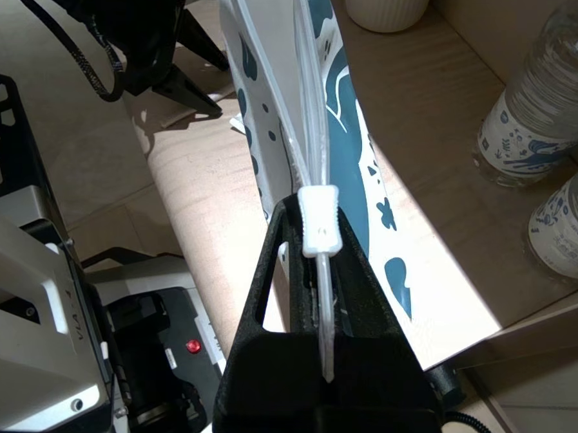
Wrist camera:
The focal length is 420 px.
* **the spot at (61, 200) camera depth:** 131 centimeters.
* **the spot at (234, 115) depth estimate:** 42 centimeters.
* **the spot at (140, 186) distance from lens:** 130 centimeters.
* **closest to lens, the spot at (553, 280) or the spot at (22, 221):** The spot at (553, 280).
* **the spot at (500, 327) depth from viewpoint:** 33 centimeters.
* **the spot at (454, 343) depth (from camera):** 33 centimeters.
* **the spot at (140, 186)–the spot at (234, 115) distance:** 97 centimeters.
